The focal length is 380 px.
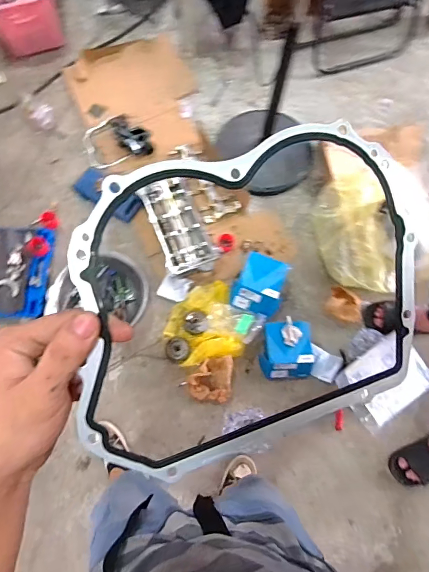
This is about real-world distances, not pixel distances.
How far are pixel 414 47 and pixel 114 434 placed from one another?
2.407m

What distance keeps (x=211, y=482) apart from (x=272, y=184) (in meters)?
1.253

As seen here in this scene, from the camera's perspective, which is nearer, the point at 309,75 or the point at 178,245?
the point at 178,245

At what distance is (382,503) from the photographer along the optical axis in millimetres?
1401

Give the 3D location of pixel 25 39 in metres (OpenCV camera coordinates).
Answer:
(-1.064, -1.376, 2.132)

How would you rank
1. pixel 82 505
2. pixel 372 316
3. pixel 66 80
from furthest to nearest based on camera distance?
pixel 66 80 → pixel 372 316 → pixel 82 505

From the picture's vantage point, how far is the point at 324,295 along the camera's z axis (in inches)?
67.06

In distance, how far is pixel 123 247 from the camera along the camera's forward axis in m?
1.704

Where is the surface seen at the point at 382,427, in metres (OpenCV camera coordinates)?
(0.643, 0.549, 1.515)

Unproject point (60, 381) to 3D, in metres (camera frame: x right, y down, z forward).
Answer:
(-0.089, 0.055, 0.212)

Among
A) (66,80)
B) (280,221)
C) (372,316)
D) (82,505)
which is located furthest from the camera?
(66,80)

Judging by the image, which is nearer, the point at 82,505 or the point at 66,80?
the point at 82,505

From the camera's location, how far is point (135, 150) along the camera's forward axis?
1.854 metres

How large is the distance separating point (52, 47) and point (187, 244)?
1.541m

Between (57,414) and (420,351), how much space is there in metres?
1.663

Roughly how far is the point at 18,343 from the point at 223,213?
1.585 m

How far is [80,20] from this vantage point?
225.6 centimetres

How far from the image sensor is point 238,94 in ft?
6.744

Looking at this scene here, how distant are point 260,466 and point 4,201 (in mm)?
1614

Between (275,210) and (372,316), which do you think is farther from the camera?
(275,210)

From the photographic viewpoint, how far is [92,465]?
1390mm

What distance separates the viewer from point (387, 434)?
151.6cm

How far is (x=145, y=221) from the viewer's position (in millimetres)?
1762
